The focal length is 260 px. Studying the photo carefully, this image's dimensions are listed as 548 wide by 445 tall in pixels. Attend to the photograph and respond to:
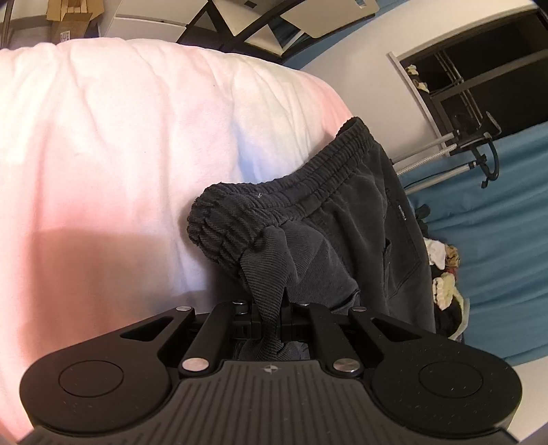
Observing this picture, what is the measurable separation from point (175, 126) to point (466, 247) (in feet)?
5.562

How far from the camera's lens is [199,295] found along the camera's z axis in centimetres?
16.0

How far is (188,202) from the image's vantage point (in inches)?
6.72

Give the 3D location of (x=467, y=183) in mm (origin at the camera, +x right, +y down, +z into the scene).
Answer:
(1122, -261, 1134)

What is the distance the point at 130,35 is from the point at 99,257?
1.048m

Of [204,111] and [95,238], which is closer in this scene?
[95,238]

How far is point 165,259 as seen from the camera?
146 millimetres

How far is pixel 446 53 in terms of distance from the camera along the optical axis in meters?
1.040

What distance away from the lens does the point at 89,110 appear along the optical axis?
0.419 ft

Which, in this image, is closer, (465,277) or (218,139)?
(218,139)

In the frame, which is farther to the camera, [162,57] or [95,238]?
[162,57]

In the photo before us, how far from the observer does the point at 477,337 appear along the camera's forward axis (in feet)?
4.322

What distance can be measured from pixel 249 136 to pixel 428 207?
1478 mm

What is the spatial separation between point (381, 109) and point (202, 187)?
60.80 inches

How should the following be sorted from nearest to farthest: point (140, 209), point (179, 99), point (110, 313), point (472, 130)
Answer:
point (110, 313), point (140, 209), point (179, 99), point (472, 130)

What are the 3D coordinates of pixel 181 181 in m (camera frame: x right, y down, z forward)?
(-0.062, -0.034, 0.171)

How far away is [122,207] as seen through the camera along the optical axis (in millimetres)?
133

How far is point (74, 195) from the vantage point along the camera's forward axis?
11.3cm

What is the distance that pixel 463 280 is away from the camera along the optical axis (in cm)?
131.5

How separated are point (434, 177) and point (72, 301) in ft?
4.226

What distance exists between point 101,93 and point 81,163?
63mm

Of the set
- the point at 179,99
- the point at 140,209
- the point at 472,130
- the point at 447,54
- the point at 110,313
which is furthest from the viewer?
the point at 447,54

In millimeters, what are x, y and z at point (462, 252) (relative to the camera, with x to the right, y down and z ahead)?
(1207, 141, 1281)
